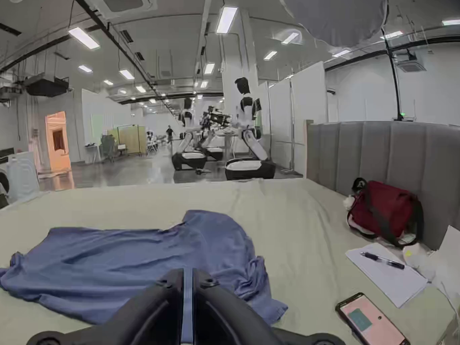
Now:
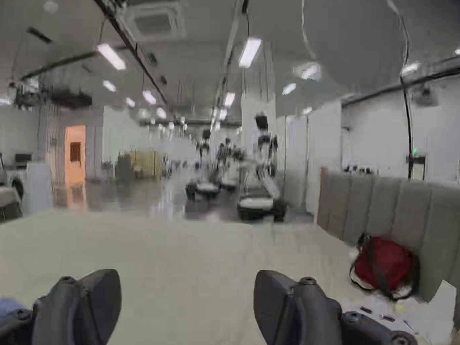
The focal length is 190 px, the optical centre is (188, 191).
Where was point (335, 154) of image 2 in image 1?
[320, 113]
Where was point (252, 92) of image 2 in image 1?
[232, 59]
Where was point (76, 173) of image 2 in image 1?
[61, 160]
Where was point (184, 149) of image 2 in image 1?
[168, 123]
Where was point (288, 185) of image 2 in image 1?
[275, 148]
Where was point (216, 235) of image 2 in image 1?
[202, 193]
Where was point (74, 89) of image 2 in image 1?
[49, 77]
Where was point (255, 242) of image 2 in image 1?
[243, 196]
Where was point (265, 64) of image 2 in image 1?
[243, 30]
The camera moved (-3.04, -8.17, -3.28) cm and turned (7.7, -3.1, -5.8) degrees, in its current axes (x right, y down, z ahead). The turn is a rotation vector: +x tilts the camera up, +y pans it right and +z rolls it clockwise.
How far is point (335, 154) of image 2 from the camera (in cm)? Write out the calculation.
In image 1: (320, 113)
Lens distortion: too large to triangulate
Estimated depth: about 213.5 cm
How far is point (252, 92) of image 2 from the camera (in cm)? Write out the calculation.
In image 1: (232, 59)
Lens distortion: too large to triangulate
Estimated depth: about 551.3 cm
